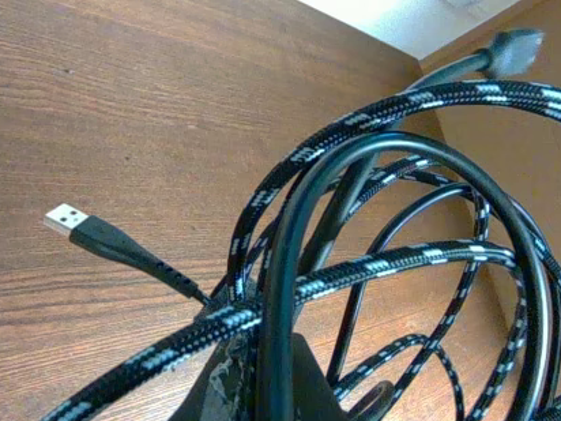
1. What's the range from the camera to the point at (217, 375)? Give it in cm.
7.4 cm.
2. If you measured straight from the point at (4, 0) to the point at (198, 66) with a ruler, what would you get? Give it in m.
0.190 m.
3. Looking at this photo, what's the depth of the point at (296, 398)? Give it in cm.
6.7 cm.
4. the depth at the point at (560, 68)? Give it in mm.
806 mm.
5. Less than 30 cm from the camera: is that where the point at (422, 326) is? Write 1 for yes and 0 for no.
0
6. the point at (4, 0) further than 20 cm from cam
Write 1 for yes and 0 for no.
1
